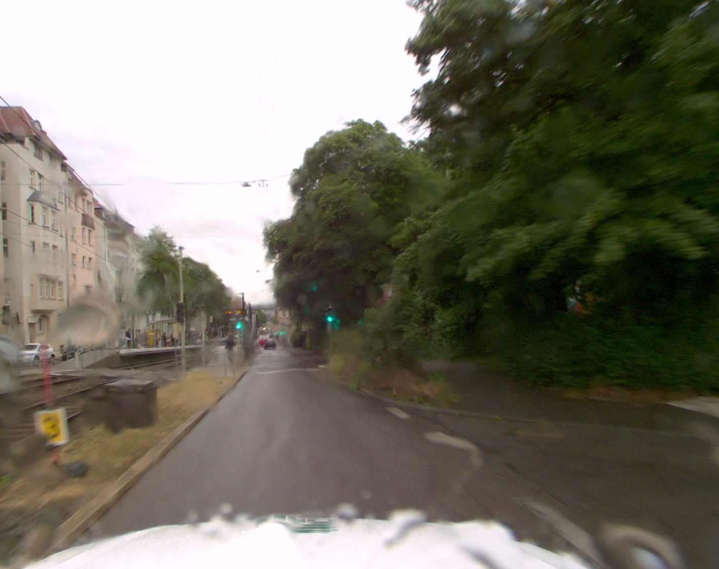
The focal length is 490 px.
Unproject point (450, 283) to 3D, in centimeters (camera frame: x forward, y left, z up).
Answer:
(1321, -220, -1)

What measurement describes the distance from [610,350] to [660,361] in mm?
699

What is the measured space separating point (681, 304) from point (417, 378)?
16.7 feet

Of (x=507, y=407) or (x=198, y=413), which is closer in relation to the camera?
(x=507, y=407)

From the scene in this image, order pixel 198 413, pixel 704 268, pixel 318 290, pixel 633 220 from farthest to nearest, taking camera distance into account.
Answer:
pixel 318 290, pixel 198 413, pixel 704 268, pixel 633 220

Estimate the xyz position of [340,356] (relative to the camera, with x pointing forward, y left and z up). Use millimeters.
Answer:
(22315, 1002, -3226)

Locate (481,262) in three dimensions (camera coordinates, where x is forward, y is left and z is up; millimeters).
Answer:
(9104, -2032, 340)

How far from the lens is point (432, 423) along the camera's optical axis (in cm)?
859

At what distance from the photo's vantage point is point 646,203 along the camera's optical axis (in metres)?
8.08

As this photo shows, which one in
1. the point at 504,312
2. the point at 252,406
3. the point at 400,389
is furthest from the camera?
the point at 504,312

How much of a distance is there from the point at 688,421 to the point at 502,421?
2448 millimetres

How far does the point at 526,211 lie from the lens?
939 cm

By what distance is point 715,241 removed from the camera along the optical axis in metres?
7.84

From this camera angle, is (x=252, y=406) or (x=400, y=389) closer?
(x=252, y=406)

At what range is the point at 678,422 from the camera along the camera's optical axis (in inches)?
301

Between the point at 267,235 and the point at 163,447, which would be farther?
the point at 267,235

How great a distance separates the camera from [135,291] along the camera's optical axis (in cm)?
7340

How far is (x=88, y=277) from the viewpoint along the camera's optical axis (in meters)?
53.9

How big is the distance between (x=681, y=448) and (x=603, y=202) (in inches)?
132

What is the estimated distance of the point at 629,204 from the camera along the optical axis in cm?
832

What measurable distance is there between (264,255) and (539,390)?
26.8m

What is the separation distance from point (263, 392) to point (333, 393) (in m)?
2.18

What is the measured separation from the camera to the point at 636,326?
9481 mm
